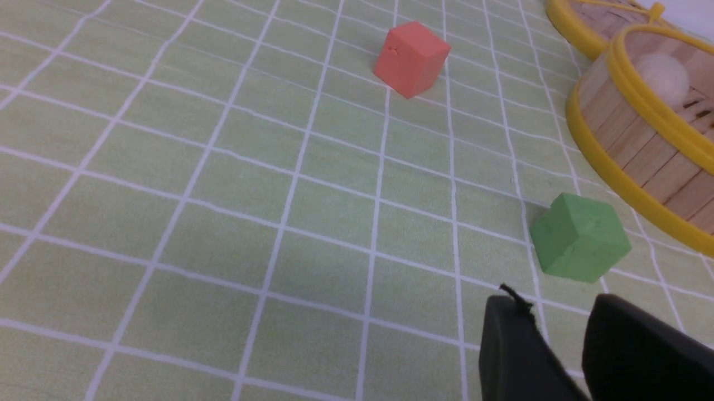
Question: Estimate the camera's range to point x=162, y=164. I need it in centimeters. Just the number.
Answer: 25.2

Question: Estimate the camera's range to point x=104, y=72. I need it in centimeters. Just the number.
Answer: 28.0

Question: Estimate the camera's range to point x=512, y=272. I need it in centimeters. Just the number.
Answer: 28.3

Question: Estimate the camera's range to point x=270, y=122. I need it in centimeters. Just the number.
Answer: 29.9

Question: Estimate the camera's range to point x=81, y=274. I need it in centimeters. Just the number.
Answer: 20.2

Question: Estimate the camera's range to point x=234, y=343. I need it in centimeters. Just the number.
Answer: 20.3

